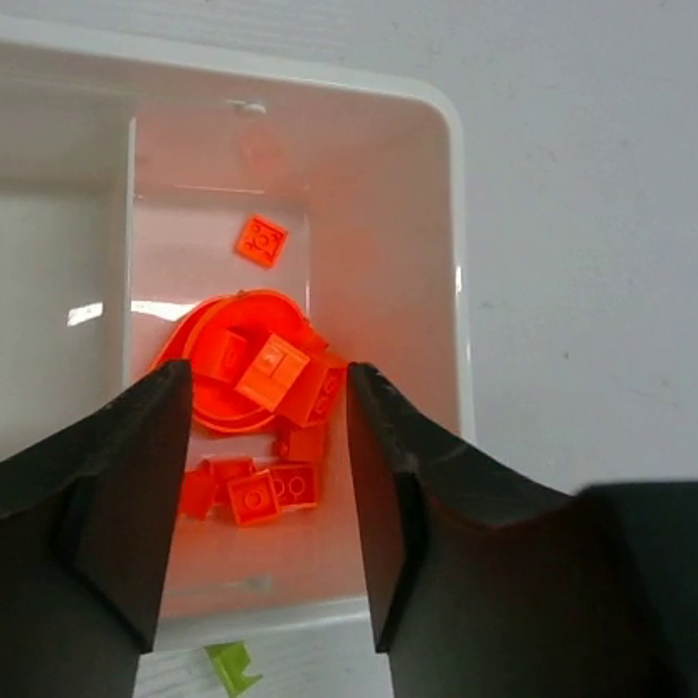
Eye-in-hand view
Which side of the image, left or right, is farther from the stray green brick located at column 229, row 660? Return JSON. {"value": "right"}
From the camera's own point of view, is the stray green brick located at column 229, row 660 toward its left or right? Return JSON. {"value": "left"}
